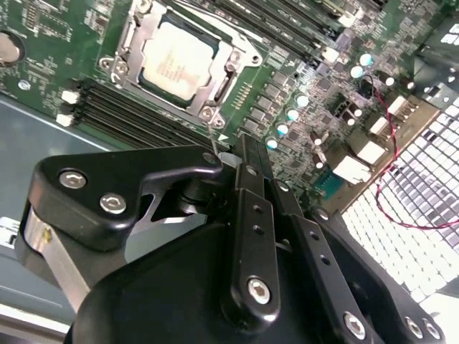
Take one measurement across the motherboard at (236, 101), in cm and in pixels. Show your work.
True size ≈ 30.4 cm
Edge pixels: (19, 101), (418, 101)
Size in pixels = 418 − 19 = 399 px
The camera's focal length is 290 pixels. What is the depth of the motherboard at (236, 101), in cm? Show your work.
Depth = focal length × true size ÷ size in pixels = 290 × 30.4 ÷ 399 = 22.1 cm
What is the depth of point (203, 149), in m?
0.117
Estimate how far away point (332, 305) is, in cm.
6.6
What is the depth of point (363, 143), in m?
0.208
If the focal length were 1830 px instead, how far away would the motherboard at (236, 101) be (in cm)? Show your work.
Depth = focal length × true size ÷ size in pixels = 1830 × 30.4 ÷ 399 = 139.4 cm
